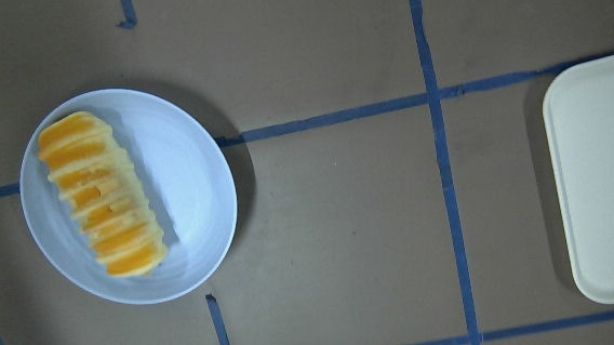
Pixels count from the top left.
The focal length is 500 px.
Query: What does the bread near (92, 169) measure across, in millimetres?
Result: Roughly 63 mm
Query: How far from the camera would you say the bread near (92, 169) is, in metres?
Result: Roughly 0.432 m
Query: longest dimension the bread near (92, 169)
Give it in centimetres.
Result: Roughly 15.1 cm
